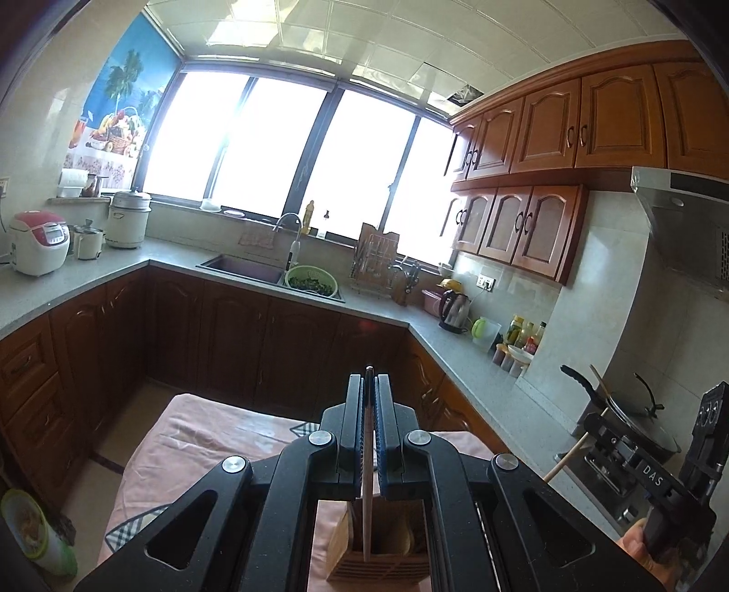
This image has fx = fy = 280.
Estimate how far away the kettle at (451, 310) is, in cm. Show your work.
Actual span ~ 17.7 cm
Endpoints: (438, 309), (468, 313)
Span in pixels = sqrt((468 - 438)**2 + (313 - 309)**2) = 30 px
Distance = focal length * actual span / span in pixels = 280 * 17.7 / 30 = 165.2 cm
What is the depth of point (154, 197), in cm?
150.7
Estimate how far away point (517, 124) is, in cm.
104.2
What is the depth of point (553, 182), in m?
0.931
